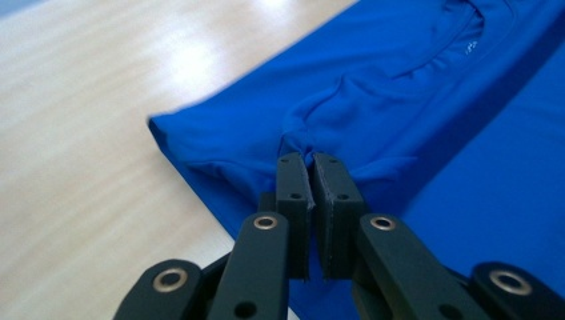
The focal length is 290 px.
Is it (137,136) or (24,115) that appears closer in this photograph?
(137,136)

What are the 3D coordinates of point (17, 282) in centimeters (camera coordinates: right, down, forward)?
(-14.2, 6.5, 15.4)

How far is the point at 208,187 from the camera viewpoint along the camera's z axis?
0.171 m

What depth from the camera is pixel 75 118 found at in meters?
0.229

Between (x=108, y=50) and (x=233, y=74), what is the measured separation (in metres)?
0.147

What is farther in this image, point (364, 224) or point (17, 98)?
point (17, 98)

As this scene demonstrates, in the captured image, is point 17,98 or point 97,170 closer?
point 97,170

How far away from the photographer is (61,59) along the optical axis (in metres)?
0.287

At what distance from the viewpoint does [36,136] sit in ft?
0.728

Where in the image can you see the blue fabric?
(303, 136)

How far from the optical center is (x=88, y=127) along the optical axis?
0.219m

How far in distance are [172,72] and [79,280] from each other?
166mm

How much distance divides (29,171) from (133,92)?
0.297 feet

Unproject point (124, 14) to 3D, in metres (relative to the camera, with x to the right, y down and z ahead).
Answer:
(-0.179, -0.166, 0.325)

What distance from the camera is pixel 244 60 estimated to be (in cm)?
23.9

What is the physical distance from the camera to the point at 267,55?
0.783 ft

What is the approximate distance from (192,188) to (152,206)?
0.084 ft

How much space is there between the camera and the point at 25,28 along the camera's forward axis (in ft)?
1.123
